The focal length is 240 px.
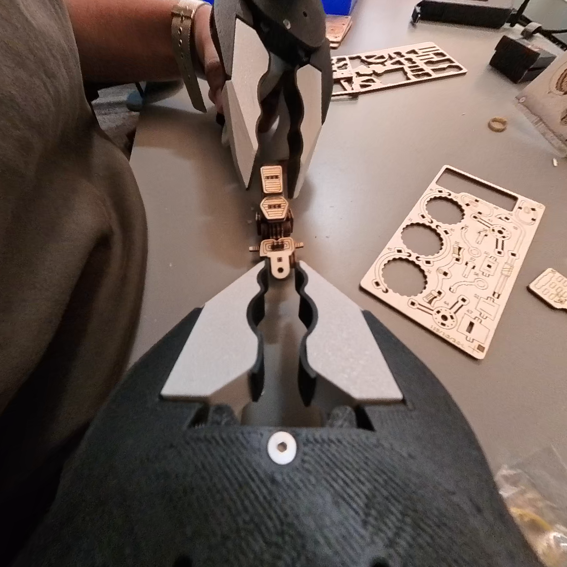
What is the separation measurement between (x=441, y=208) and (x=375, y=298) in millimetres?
114

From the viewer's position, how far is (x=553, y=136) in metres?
0.241

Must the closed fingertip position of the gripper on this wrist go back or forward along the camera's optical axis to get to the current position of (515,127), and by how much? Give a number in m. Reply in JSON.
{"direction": "forward", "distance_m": 0.109}

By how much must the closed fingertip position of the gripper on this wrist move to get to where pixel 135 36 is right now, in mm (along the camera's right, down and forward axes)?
(-152, -240, 93)

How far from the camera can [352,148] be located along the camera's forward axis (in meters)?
0.254

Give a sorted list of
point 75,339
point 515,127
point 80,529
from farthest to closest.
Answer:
point 515,127 → point 75,339 → point 80,529

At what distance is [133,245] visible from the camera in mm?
192

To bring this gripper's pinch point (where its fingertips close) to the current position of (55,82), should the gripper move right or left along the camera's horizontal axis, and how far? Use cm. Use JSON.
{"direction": "left", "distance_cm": 15.0}

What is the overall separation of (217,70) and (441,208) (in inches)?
8.96

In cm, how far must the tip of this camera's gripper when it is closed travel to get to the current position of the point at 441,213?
15.9

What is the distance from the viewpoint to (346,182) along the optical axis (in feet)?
0.761

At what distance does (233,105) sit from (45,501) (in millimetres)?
252

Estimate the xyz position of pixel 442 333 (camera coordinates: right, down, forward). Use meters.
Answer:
(0.108, 0.034, 0.162)

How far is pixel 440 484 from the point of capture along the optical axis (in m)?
0.045

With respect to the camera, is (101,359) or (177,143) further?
(177,143)

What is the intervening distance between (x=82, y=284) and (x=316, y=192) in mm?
200

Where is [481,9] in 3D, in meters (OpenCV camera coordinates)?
(0.298, -0.413, 0.359)

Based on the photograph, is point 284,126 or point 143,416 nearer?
point 143,416

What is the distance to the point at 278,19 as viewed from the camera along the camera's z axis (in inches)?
6.47

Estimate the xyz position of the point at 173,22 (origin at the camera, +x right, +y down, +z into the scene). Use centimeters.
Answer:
(-10.4, -24.7, 22.5)

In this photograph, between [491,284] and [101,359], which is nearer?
[101,359]

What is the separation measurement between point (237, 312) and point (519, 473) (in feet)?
0.578

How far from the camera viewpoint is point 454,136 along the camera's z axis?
258mm

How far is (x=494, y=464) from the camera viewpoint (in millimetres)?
131

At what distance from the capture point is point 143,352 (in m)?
0.164

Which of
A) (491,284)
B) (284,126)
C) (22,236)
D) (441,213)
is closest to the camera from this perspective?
(22,236)

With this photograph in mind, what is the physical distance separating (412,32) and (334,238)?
420 mm
